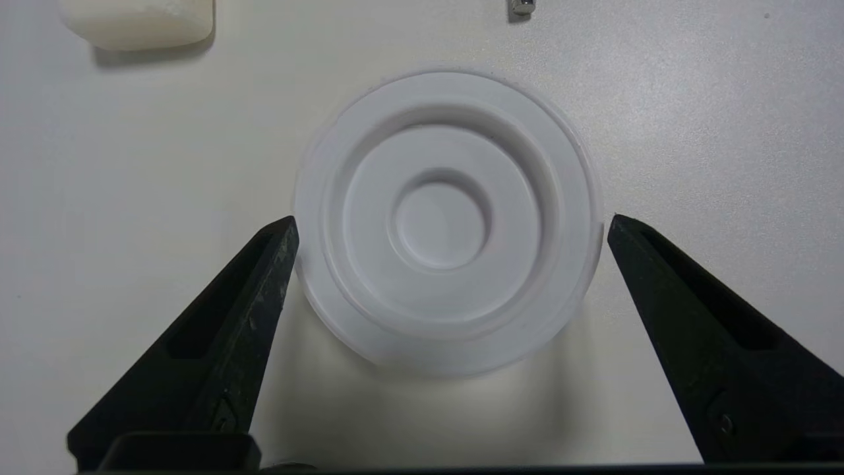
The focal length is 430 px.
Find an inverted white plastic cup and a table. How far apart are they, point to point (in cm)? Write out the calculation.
Inverted white plastic cup: at (448, 225), depth: about 15.7 cm
Table: at (725, 99), depth: about 15.4 cm
Gap across the image: about 11.1 cm
Depth gap = 15.7 - 15.4 = 0.3 cm
Total distance = sqrt(gap across the image^2 + depth gap^2) = sqrt(11.1^2 + 0.3^2) = 11.1 cm
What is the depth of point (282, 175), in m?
0.19
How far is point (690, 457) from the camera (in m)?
0.15
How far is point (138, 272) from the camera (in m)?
0.20
